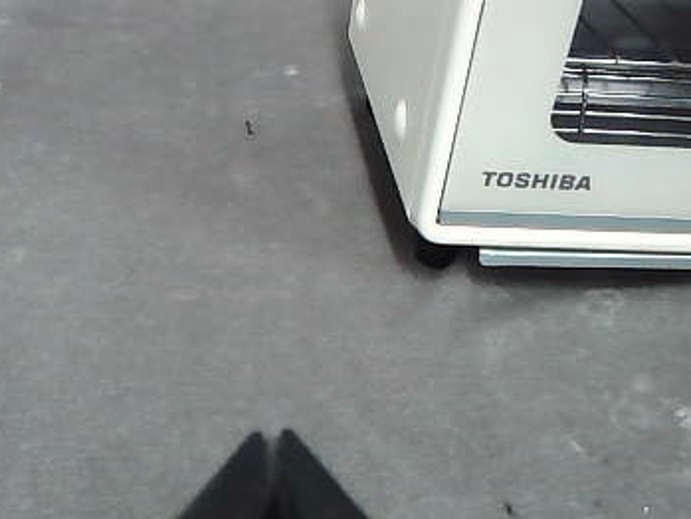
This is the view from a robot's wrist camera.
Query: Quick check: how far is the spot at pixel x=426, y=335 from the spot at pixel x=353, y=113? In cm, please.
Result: ~19.4 cm
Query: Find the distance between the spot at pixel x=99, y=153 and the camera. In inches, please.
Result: About 17.0 in from the camera.
